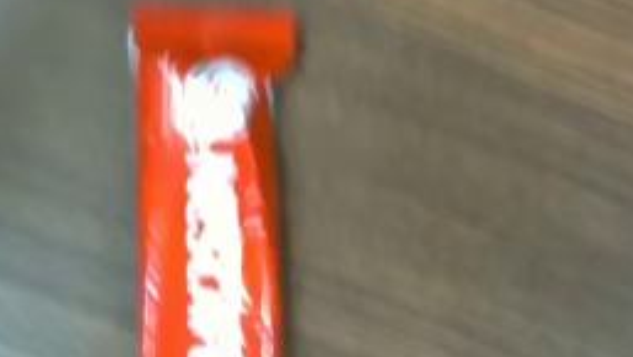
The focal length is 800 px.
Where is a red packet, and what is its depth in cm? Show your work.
Position in the image: (213, 52)
Endpoints: (141, 312), (279, 312)
Size in the image = 279 - 141 = 138 px
Actual size: about 3.0 cm
Distance = focal length * actual size / size in the image = 800 * 3.0 / 138 = 17.4 cm
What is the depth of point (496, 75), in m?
0.176
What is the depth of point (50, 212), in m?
0.182
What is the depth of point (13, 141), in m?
0.183
